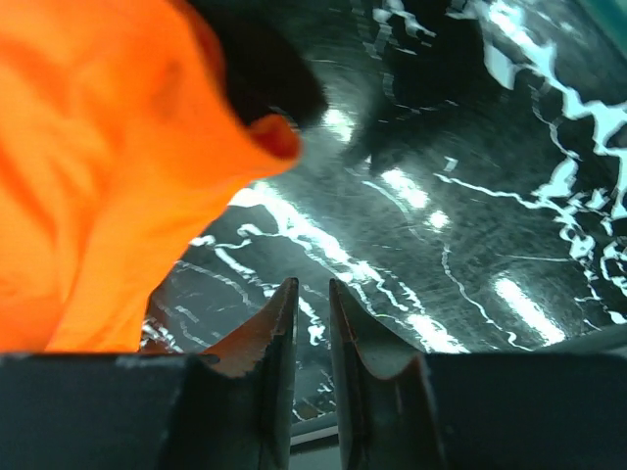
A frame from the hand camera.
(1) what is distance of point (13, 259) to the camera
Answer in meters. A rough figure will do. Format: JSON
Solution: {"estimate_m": 0.29}
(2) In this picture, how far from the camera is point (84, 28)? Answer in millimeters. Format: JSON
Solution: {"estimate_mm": 161}
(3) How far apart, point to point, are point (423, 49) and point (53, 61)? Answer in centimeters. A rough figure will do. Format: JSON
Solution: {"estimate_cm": 16}
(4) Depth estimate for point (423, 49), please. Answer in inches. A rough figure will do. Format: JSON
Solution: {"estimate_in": 5}
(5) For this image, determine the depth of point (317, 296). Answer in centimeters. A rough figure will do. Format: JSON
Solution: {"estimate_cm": 23}
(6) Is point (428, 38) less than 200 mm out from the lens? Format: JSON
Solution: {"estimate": true}
